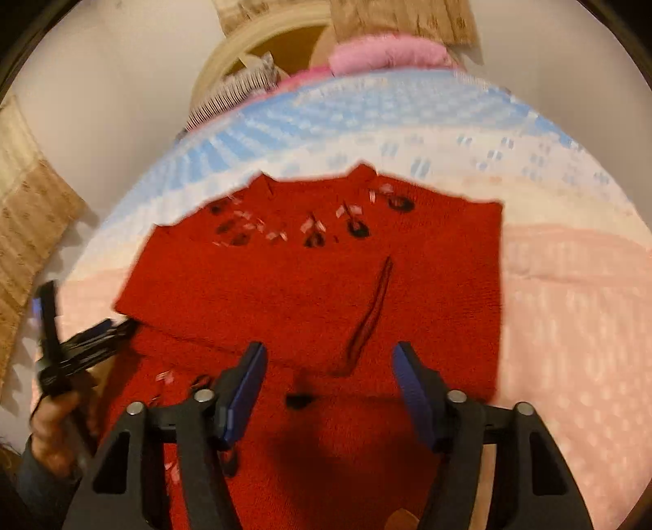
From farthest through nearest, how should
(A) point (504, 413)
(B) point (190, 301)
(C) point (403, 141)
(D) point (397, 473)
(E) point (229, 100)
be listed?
(E) point (229, 100) > (C) point (403, 141) > (B) point (190, 301) > (D) point (397, 473) > (A) point (504, 413)

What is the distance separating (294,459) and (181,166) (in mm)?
773

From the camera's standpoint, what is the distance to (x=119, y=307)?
0.775 ft

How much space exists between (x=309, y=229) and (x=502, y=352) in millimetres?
198

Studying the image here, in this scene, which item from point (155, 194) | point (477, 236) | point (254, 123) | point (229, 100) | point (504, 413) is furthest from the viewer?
point (229, 100)

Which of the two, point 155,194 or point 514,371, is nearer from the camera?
point 514,371

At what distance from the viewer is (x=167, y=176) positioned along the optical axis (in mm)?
626

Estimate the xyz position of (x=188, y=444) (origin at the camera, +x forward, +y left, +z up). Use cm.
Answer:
(4.8, 3.8, -4.8)

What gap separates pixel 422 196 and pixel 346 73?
997 mm

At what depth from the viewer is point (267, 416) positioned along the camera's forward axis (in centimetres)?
13.0

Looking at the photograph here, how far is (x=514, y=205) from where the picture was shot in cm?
19.4

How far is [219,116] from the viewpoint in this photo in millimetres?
1081

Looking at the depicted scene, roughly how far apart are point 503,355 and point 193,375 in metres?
0.224

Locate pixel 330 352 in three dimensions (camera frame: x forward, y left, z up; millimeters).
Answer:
(152, -3, -55)

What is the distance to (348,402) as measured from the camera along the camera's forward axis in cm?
12.5

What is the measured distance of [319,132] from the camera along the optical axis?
42.5cm

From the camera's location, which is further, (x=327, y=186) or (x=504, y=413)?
(x=327, y=186)

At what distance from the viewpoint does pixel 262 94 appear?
1124 mm

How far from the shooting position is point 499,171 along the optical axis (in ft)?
0.758

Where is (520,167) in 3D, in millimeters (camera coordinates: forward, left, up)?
(228, -241, 128)

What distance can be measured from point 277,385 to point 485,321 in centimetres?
13.8

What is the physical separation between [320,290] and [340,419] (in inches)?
3.84

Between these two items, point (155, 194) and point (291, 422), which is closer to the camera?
point (291, 422)
